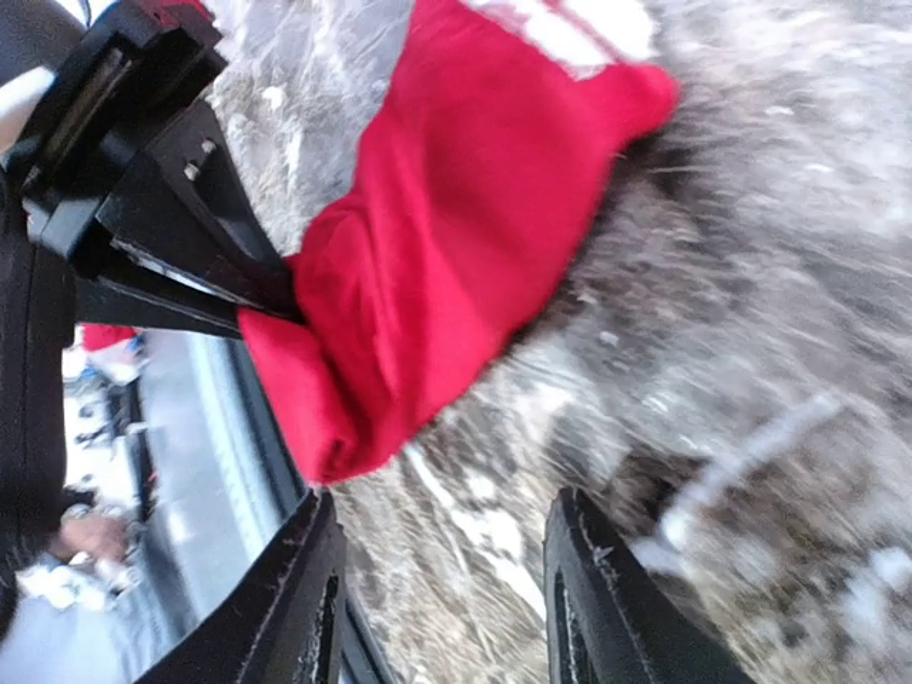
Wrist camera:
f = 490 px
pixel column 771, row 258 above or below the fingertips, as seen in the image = above
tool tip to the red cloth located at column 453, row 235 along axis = 2 inches
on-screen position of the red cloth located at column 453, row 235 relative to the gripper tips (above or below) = above
